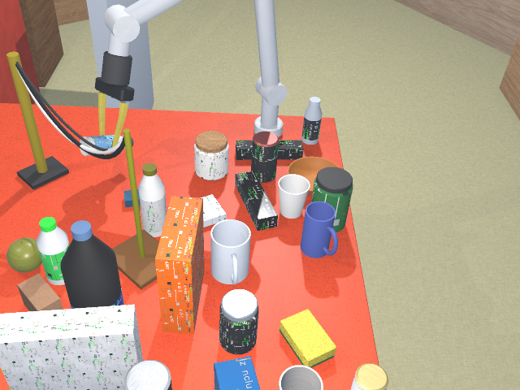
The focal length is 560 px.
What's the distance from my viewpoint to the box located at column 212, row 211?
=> ~1.33 m
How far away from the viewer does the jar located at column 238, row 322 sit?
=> ~1.00 m
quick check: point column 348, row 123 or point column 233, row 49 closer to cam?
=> point column 348, row 123
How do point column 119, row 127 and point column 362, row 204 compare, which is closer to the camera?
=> point column 119, row 127
